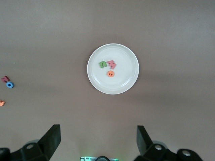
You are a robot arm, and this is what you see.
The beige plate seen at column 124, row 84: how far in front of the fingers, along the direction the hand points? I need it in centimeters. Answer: The beige plate seen at column 124, row 84: 36.3 cm.
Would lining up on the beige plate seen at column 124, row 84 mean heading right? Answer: yep
